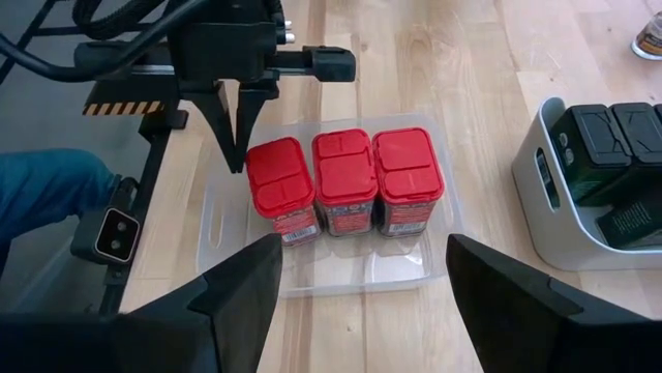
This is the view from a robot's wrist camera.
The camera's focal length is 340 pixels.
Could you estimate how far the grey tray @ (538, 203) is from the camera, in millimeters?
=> It's 290 mm away.
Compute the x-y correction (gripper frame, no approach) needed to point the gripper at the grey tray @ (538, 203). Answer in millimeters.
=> You'd move 167 mm right and 58 mm down.
